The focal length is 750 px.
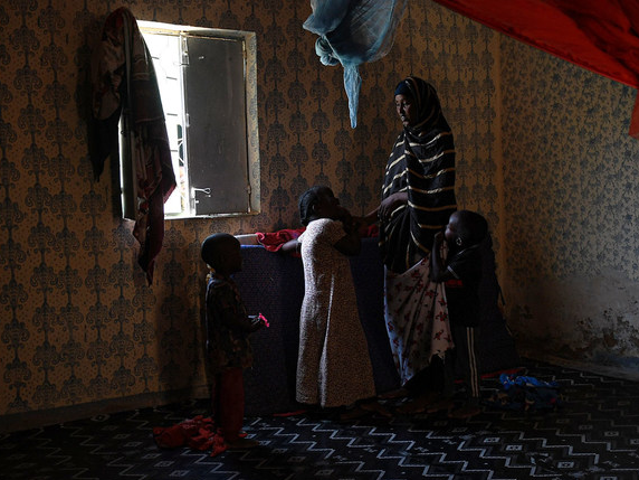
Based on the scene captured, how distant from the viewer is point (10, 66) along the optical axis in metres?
4.41

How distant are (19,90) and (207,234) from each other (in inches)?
56.1

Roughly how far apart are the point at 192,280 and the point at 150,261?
49cm

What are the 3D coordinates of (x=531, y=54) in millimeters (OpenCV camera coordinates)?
(1662, -1452, 5902)

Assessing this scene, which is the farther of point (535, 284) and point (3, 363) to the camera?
point (535, 284)

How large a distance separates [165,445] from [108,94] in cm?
206

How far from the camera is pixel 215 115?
517cm

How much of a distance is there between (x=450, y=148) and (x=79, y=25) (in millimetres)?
2353

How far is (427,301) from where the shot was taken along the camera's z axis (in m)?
4.42

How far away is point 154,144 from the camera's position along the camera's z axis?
4477 millimetres

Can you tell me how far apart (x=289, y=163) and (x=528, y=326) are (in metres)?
2.37

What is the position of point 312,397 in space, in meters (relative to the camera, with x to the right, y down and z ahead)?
(-0.04, 0.93, 4.36)

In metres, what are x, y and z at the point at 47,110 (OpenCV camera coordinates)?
(-1.62, -0.77, 4.52)

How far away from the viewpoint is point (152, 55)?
5.00m

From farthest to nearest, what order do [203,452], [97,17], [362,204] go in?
[362,204], [97,17], [203,452]

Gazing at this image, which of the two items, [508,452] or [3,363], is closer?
[508,452]

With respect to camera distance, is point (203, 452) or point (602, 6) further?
point (203, 452)

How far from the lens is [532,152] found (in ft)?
19.6

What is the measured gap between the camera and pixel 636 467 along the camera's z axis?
11.1ft

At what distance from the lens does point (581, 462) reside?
11.4 feet

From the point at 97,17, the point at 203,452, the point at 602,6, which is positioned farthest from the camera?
the point at 97,17

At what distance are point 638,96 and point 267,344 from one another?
2556 millimetres

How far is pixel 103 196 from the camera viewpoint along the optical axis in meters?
4.68
